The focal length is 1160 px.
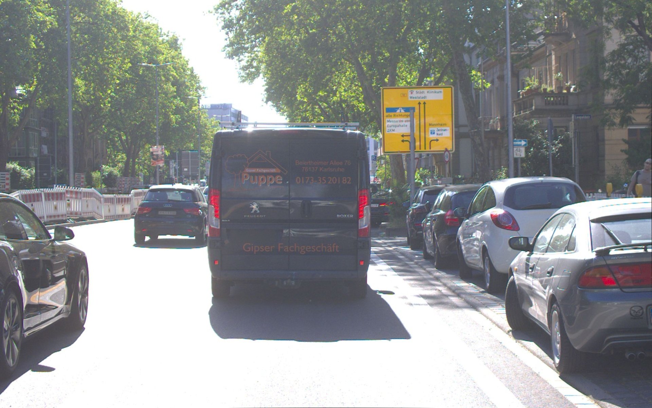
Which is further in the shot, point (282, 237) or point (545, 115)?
point (545, 115)

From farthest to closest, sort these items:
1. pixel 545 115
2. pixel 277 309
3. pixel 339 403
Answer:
pixel 545 115 → pixel 277 309 → pixel 339 403

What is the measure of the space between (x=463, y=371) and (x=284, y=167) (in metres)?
4.97

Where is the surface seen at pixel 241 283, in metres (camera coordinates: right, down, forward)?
(-0.97, 0.99, 13.80)

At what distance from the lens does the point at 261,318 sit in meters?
13.1

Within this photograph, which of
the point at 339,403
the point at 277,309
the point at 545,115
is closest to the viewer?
the point at 339,403

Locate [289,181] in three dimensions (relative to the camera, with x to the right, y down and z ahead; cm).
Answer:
(-41, -22, 1392)

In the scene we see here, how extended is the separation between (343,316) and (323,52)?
126 feet

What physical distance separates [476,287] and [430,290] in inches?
28.1

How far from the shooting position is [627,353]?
8538 mm

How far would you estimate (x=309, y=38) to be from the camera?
57906mm

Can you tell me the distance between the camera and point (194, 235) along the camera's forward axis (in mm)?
27614

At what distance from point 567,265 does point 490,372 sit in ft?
3.69

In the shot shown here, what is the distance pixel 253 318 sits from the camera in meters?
13.1

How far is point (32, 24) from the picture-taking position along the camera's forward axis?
64430mm

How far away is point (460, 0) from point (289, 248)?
2449 centimetres

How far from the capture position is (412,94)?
5430 centimetres

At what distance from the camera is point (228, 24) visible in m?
58.2

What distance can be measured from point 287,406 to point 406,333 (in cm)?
397

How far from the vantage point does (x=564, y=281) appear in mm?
9229

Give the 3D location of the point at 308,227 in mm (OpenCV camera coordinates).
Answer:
(-189, 327, 13921)

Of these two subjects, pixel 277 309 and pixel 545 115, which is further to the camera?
pixel 545 115
